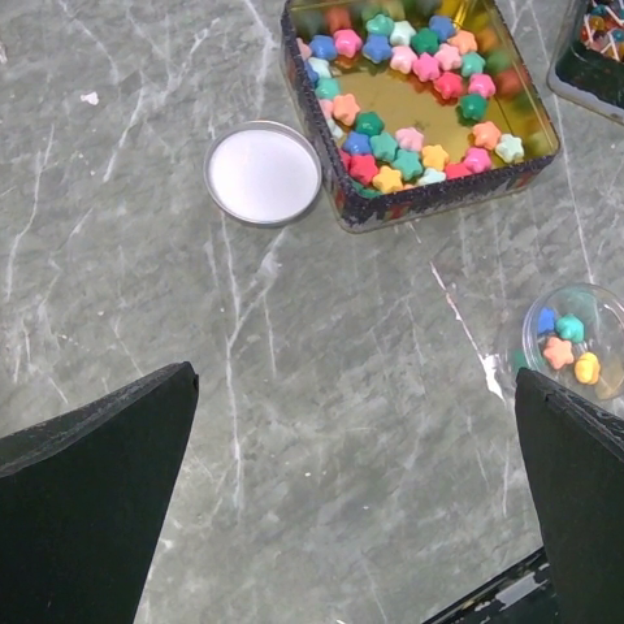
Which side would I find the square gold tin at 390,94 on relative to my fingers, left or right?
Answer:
Right
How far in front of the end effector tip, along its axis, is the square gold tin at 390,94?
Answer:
Around 35.2 centimeters
